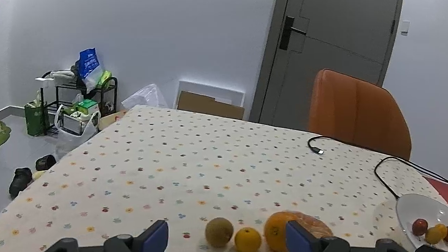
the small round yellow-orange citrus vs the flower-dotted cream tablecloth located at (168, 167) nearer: the small round yellow-orange citrus
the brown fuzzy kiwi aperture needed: 1 inch
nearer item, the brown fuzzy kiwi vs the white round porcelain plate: the brown fuzzy kiwi
